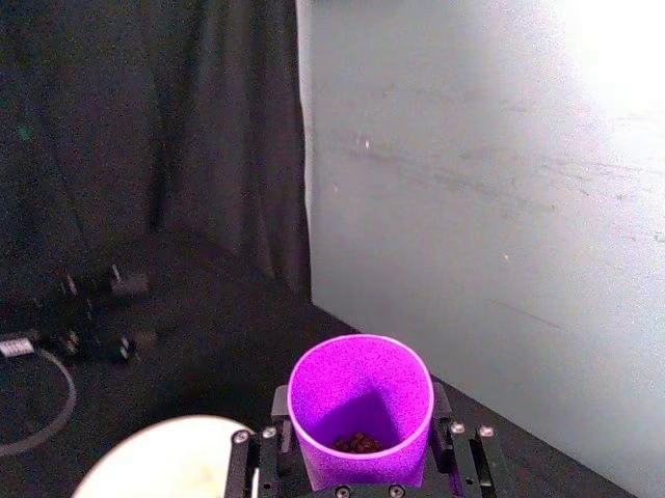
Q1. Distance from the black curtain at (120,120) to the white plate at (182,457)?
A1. 0.643 m

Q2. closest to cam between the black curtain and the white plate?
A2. the white plate

